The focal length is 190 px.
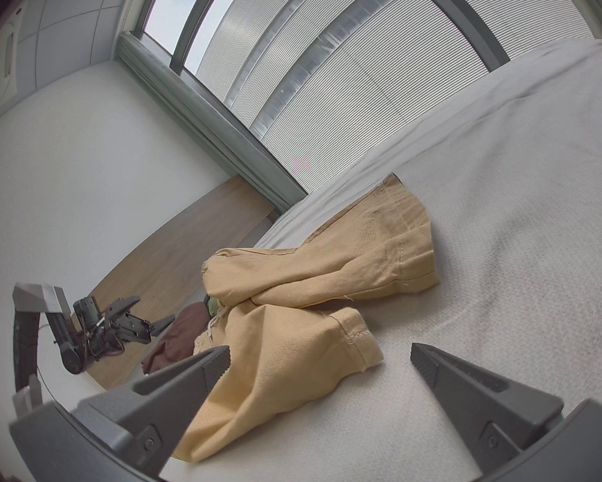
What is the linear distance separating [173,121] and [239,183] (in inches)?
33.17

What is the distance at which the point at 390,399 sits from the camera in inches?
2.60

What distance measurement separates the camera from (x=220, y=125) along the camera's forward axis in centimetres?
119.2

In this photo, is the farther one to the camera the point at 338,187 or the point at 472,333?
the point at 338,187

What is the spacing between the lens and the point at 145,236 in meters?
0.944

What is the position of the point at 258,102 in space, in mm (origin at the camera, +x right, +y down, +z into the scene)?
(-308, -942, 1166)

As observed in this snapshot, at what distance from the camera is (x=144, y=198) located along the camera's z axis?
3.322 feet

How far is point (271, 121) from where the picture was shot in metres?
1.214

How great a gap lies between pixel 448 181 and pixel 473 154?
55 mm

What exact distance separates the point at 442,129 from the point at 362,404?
1.491ft

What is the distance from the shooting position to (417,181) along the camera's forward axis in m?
0.215

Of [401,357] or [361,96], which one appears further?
[361,96]

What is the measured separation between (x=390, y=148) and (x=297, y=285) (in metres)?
0.574

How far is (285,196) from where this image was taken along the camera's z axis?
1376 millimetres

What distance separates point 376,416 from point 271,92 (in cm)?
147.5

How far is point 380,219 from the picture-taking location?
0.589 ft

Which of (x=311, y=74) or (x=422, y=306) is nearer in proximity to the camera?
(x=422, y=306)

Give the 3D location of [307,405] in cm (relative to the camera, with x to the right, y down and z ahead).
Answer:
(0.2, 10.1, 9.6)

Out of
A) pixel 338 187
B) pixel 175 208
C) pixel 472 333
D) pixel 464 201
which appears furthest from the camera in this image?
pixel 175 208

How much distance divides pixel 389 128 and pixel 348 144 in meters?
0.262

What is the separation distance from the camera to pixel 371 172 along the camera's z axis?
18.05 inches

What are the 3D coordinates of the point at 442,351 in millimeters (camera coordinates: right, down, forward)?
(55, 43, 57)

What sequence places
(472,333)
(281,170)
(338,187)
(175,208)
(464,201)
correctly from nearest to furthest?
(472,333), (464,201), (338,187), (175,208), (281,170)
